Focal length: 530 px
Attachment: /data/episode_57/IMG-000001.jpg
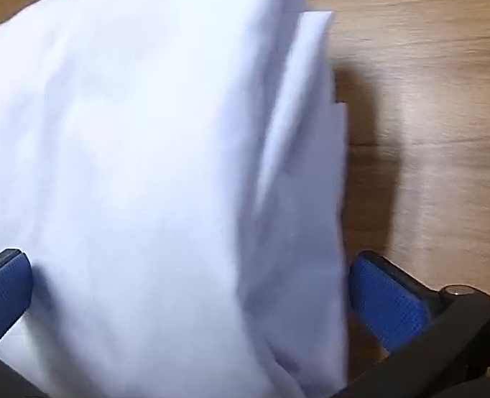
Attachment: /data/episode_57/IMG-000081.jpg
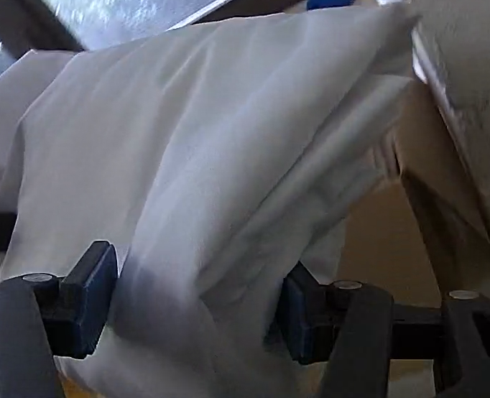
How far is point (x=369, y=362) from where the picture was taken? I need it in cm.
7.2 centimetres
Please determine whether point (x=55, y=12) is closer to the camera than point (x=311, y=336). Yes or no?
No
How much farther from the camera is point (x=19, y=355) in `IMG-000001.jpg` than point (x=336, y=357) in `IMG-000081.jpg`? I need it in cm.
6.6 centimetres
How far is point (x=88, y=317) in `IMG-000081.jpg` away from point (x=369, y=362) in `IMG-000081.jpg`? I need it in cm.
5.3 centimetres
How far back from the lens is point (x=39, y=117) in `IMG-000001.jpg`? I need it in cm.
15.1 centimetres
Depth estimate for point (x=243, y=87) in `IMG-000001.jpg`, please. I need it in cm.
12.2 centimetres
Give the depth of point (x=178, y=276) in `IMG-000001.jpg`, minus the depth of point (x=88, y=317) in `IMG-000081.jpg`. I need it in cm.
2.1 centimetres
